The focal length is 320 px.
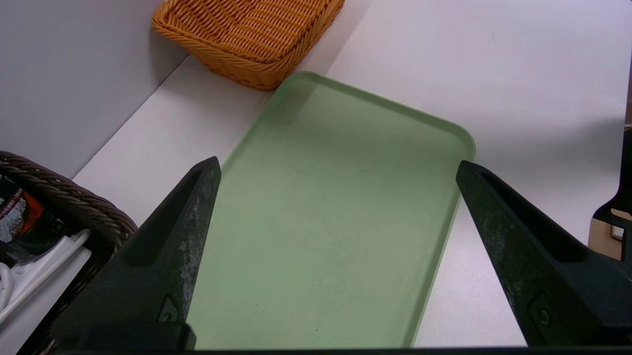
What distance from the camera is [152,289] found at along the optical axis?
0.222ft

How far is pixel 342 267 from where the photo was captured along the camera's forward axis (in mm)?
336

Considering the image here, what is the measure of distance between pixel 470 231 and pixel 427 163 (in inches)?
3.63

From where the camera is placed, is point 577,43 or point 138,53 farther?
point 577,43

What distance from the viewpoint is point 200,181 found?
0.104m

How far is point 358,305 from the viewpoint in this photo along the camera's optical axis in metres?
0.319

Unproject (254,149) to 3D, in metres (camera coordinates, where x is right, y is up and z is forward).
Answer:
(-0.078, 0.038, 0.406)

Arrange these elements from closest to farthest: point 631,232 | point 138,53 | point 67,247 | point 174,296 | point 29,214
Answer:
1. point 174,296
2. point 29,214
3. point 67,247
4. point 631,232
5. point 138,53

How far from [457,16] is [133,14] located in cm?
47.5

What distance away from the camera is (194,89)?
456mm

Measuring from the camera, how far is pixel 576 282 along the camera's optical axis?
0.069 metres

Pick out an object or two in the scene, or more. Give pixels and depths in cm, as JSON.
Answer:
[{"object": "dark basket", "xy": [106, 211], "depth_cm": 26.4}, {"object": "black packet", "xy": [34, 232], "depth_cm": 27.7}]

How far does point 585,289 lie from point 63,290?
0.378 metres

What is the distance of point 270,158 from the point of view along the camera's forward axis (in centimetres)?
40.0

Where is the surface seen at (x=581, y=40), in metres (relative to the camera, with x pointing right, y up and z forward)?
(0.404, 0.211, 0.479)

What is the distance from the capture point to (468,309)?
1.038 feet

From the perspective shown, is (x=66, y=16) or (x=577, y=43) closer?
(x=66, y=16)

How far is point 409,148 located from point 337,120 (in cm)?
10.0
